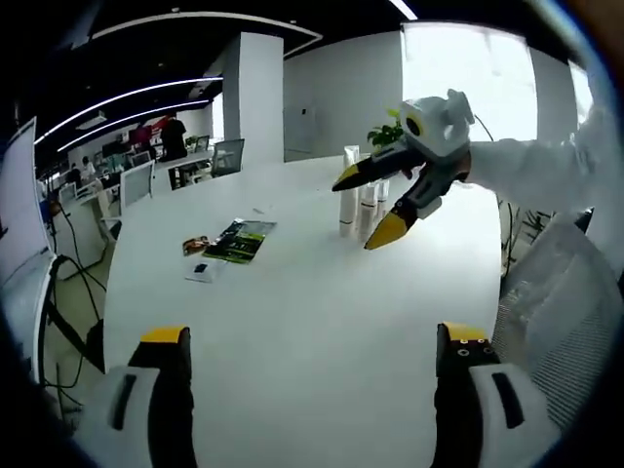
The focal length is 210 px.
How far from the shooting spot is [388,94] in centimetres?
213.3

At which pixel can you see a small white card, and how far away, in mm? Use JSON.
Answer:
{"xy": [202, 270], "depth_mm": 332}

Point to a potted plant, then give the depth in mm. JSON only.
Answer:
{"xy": [388, 136], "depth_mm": 995}

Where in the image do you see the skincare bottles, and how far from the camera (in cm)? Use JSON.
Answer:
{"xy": [348, 206], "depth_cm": 40.9}

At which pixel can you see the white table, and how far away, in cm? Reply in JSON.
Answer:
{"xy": [292, 292], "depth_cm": 29.7}

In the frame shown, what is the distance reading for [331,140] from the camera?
120.29 inches

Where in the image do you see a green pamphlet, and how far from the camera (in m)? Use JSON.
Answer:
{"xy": [237, 241], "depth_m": 0.419}

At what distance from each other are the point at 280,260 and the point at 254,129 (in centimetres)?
278.7

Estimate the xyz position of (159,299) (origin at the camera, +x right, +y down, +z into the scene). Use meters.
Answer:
(-0.261, 0.109, 0.259)

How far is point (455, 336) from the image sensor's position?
0.078 meters

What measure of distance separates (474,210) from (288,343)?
0.775 meters

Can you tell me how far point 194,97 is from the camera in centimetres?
443.7

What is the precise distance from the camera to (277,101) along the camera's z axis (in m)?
2.576

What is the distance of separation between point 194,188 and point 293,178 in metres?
0.463

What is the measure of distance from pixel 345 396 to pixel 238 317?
171 millimetres

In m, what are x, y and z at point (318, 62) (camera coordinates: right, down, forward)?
(0.048, -2.911, 2.601)

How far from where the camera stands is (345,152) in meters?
0.355

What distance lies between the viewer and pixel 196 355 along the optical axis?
191 millimetres

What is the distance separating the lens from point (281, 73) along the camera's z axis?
7.785ft

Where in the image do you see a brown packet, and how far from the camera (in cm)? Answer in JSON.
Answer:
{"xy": [194, 246], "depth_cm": 40.0}

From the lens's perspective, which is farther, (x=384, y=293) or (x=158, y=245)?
(x=158, y=245)

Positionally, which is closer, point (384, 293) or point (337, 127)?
point (384, 293)

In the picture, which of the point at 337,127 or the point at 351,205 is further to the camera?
the point at 337,127
